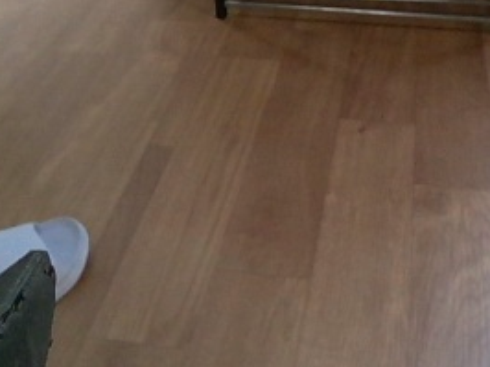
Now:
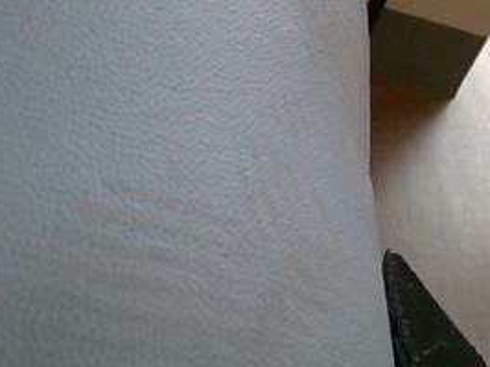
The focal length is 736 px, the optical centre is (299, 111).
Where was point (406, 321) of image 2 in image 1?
on the gripper
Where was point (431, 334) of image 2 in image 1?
on the gripper
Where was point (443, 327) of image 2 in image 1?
on the gripper
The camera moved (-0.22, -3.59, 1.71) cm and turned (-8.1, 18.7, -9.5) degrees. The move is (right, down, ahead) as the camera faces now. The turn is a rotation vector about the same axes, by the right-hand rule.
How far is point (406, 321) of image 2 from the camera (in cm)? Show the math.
In image 1: it moves with the camera, so can't triangulate
Estimated depth ≈ 7.6 cm
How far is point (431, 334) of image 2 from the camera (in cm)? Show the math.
In image 1: it moves with the camera, so can't triangulate
Estimated depth ≈ 7.6 cm
